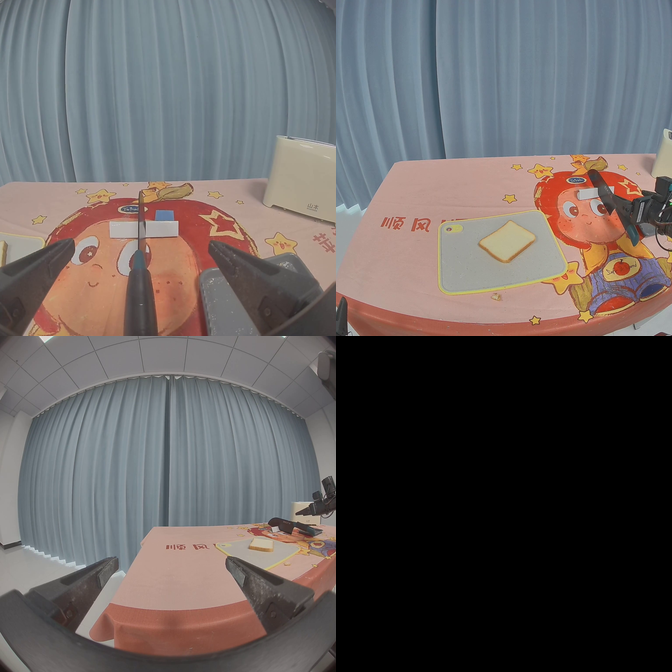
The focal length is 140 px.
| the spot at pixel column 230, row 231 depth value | 241 millimetres |
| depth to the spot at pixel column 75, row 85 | 740 millimetres |
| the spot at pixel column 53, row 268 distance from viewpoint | 54 millimetres |
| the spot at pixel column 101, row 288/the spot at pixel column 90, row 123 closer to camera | the spot at pixel column 101, row 288 |
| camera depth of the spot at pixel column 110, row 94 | 833 millimetres |
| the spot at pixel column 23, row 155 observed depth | 860 millimetres |
